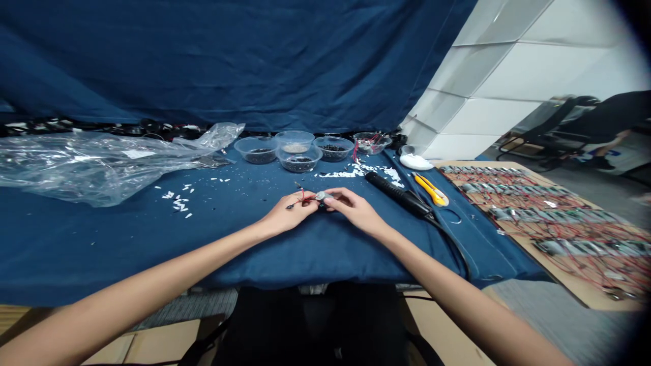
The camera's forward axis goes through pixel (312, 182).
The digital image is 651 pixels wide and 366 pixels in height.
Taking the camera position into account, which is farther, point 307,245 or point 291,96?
point 291,96

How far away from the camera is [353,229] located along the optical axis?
0.34m

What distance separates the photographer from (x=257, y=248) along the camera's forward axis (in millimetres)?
292

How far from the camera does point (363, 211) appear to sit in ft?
0.92

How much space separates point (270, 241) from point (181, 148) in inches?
18.98

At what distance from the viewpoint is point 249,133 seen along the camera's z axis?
674 mm

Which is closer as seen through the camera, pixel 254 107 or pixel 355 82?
pixel 355 82

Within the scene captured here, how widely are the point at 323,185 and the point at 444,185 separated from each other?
1.212ft

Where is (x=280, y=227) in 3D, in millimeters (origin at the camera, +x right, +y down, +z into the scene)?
(-50, 93, 250)

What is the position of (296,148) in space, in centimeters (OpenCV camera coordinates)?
(-6.2, -17.1, 60.8)

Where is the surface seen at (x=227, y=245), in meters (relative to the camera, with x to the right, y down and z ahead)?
(-0.117, 0.114, 0.219)

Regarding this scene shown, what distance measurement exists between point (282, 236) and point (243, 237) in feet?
0.33

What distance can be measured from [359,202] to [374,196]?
0.16 metres

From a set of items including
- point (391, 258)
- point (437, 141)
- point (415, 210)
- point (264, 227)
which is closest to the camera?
point (264, 227)

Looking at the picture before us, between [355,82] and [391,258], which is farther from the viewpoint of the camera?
[355,82]

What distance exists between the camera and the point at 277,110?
0.59m

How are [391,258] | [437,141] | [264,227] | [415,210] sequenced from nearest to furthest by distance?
[264,227]
[391,258]
[415,210]
[437,141]

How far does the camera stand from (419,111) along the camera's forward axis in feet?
1.94

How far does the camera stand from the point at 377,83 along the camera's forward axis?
498mm

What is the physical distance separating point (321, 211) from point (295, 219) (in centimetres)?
10.8

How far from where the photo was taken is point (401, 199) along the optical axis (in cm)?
40.1

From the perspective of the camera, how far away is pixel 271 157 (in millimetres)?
533

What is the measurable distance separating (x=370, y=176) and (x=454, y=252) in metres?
0.28
